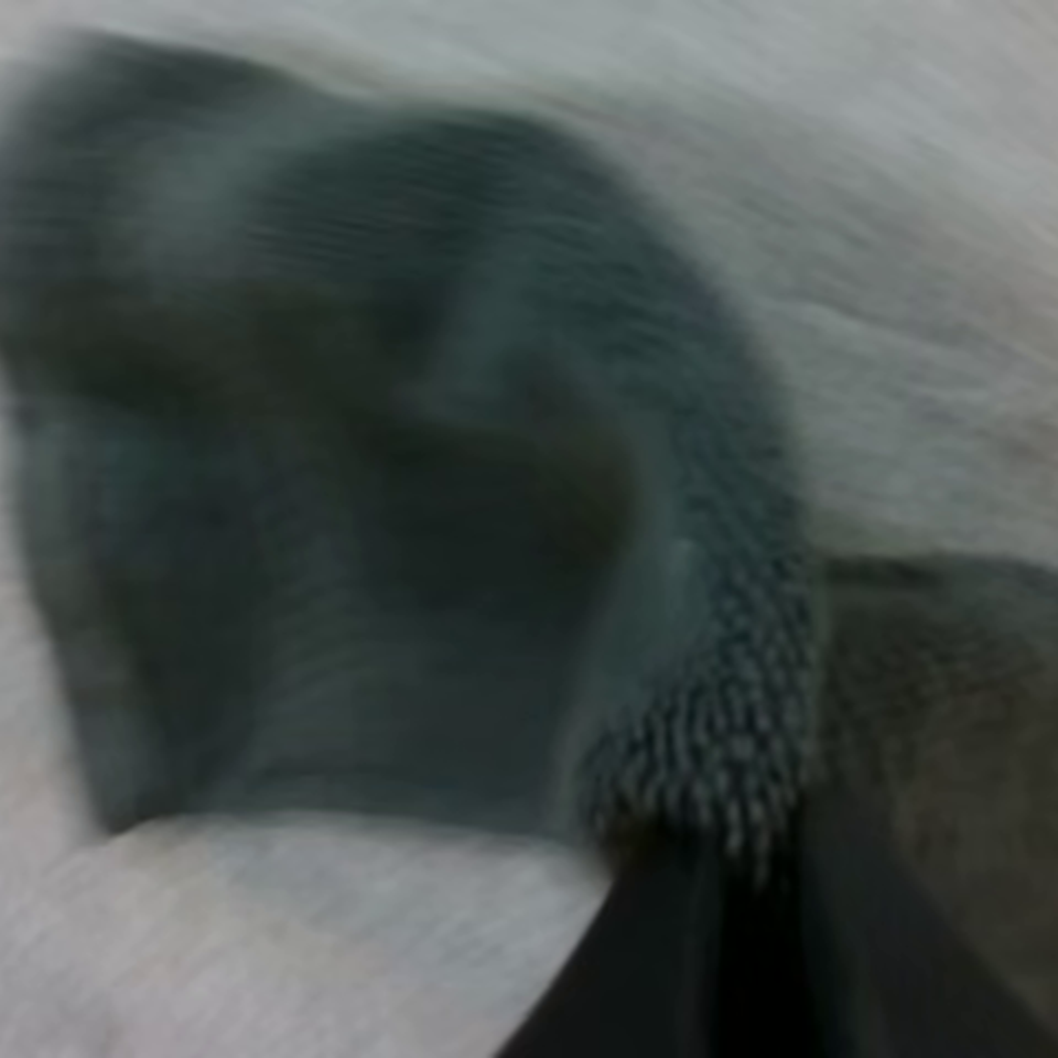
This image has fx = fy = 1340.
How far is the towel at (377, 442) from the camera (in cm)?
28.1
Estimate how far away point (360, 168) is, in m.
0.26
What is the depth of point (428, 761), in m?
0.27
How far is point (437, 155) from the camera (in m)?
0.26
